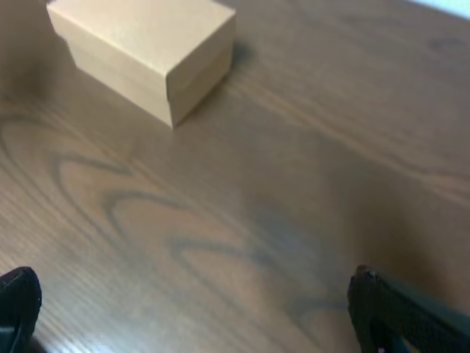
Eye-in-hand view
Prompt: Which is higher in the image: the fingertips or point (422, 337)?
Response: the fingertips

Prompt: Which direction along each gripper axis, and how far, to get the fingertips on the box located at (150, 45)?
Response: 48 mm to the left / 56 mm up / 307 mm forward

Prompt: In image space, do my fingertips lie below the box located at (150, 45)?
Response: yes

